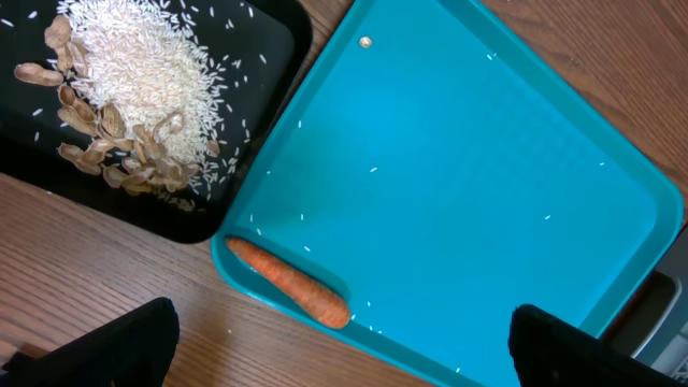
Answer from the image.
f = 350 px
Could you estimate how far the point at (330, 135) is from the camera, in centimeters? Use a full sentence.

The distance from the camera to the point at (330, 135) is 28.6 cm.

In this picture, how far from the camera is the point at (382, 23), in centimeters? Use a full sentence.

Looking through the camera, the point at (382, 23) is about 27.3 cm away.

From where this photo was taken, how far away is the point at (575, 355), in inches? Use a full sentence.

From where the picture was taken, the point at (575, 355) is about 2.7 in away.

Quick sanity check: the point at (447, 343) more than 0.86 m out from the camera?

no

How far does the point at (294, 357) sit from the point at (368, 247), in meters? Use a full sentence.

The straight-line distance between the point at (368, 247) and the point at (294, 357) is 0.130 m.

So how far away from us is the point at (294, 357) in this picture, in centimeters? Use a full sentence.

The distance from the camera to the point at (294, 357) is 33.4 cm.

